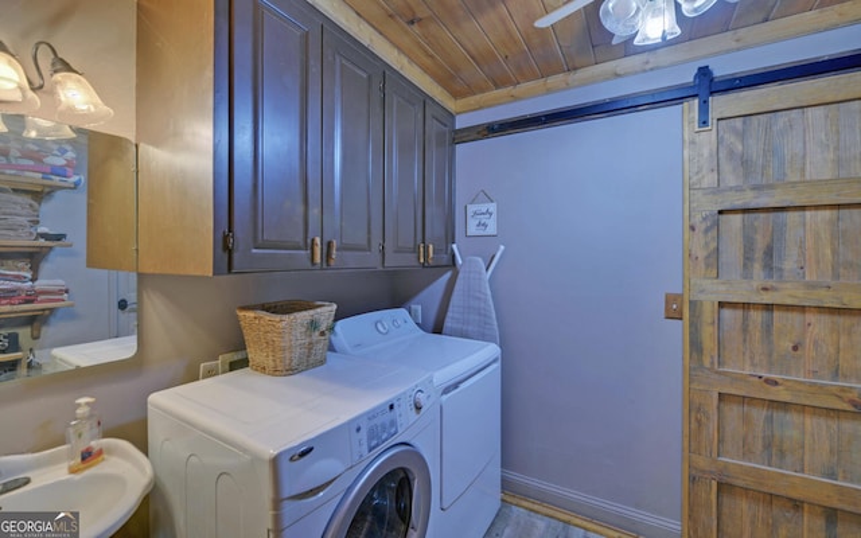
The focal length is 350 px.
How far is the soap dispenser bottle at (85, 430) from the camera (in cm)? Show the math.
Opposite edges: (83, 397), (86, 469)
Real span ≈ 21.2 cm
Span in pixels = √((86 − 83)² + (469 − 397)²) = 72 px
Distance = focal length × real span ÷ span in pixels = 350 × 21.2 ÷ 72 = 103.1 cm
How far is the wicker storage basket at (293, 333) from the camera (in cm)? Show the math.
Opposite edges: (235, 312), (336, 312)
Real span ≈ 36.5 cm
Span in pixels = 336 − 235 = 101 px
Distance = focal length × real span ÷ span in pixels = 350 × 36.5 ÷ 101 = 126.5 cm
